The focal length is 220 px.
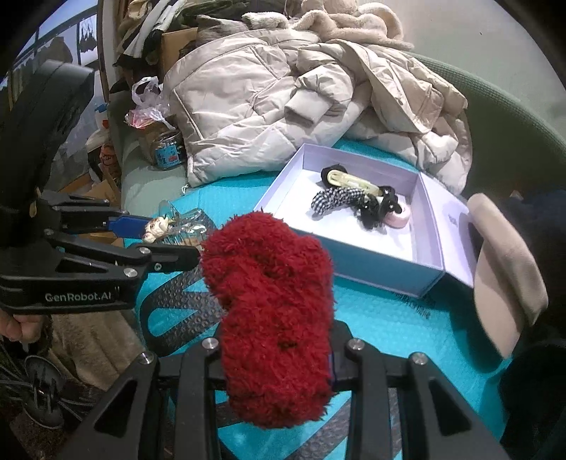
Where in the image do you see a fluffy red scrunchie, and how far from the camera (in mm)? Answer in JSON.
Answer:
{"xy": [272, 304], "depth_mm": 85}

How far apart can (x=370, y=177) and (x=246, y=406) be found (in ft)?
1.316

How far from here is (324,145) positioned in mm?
389

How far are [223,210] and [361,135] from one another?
328 mm

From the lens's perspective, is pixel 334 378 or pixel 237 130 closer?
pixel 334 378

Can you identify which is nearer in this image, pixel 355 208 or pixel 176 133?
pixel 355 208

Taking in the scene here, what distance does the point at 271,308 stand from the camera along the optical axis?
3.32 inches

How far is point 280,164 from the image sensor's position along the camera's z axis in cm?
38.3

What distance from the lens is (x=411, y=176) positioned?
1.097 ft

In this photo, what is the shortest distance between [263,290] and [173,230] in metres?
0.095

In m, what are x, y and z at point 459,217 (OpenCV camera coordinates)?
(0.290, -0.044, 0.264)

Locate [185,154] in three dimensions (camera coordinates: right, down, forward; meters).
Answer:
(-0.237, -0.223, 0.467)

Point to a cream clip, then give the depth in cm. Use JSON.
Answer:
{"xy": [348, 180], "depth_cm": 32.7}

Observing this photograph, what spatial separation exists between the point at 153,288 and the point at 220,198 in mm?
187

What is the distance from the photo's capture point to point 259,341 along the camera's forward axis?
0.244 ft

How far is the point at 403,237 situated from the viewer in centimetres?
29.3

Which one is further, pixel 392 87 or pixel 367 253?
pixel 392 87

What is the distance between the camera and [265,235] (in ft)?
0.343

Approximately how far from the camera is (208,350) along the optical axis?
2.93 inches
